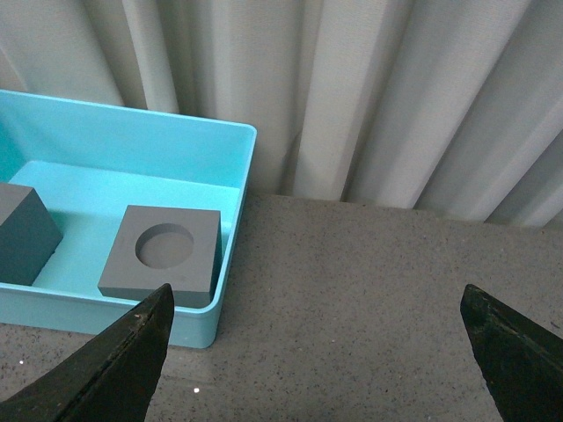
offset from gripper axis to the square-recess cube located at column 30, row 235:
left: 10.2 inches, then down: 4.7 inches
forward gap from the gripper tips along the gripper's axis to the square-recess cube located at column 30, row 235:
8.3 inches
